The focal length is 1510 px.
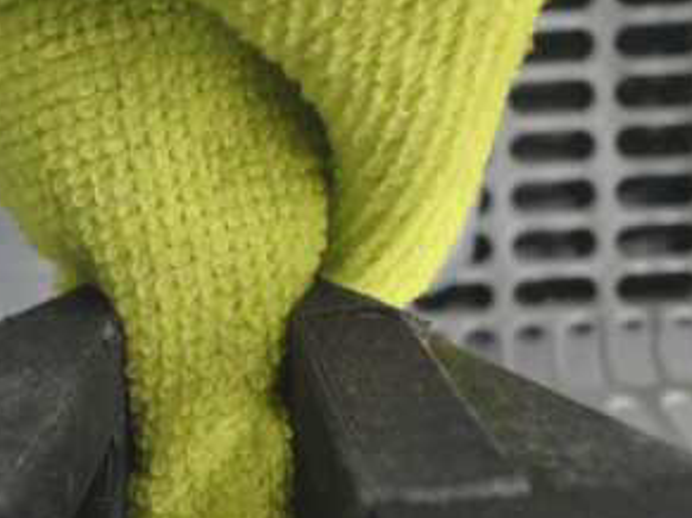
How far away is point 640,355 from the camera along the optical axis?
16.25 inches

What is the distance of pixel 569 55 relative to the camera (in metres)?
0.41

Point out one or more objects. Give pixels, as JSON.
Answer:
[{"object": "yellow cloth", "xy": [198, 32]}]

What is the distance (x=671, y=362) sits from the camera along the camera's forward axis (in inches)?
16.17

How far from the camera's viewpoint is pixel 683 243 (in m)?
0.42

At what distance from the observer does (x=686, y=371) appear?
1.340ft
